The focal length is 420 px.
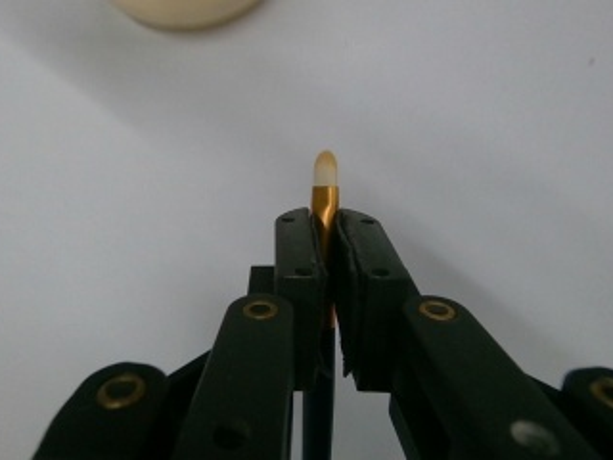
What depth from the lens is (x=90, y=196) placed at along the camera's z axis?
177 millimetres

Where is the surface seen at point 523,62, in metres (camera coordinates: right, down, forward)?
(0.097, -0.075, 0.190)

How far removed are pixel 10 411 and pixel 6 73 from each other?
6.09 inches

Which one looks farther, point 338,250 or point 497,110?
point 497,110

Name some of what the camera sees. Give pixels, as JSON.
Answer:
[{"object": "paintbrush", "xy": [322, 181]}]

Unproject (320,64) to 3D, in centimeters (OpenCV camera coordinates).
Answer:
(0.6, -7.6, 19.0)

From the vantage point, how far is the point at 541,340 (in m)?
0.16

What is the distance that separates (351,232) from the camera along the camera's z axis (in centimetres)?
9.8

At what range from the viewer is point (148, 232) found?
173mm

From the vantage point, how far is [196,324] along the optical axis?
164 mm

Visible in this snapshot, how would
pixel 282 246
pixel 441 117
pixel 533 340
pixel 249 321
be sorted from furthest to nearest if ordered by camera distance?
pixel 441 117 > pixel 533 340 > pixel 282 246 > pixel 249 321

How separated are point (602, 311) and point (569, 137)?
0.07m

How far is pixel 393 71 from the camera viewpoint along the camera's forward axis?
7.44 inches

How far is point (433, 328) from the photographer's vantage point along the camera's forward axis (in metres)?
0.07

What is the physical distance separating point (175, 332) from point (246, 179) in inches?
2.74

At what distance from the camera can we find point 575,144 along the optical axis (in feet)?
0.59

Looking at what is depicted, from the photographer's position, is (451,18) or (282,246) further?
(451,18)

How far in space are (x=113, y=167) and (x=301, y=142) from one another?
84 millimetres
